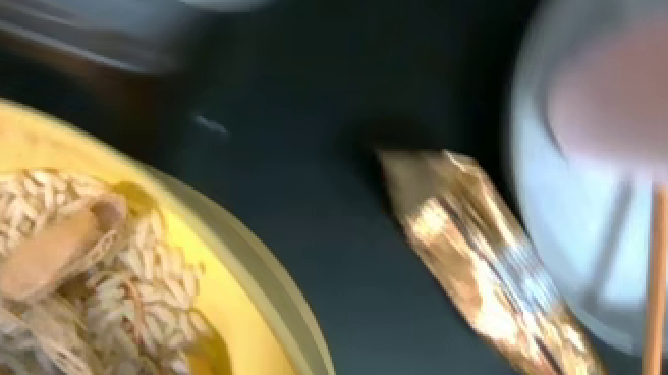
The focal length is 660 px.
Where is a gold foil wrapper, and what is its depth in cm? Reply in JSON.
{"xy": [467, 239], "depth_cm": 25.3}
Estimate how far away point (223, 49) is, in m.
0.231
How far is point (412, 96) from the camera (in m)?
0.270
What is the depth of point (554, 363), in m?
0.264
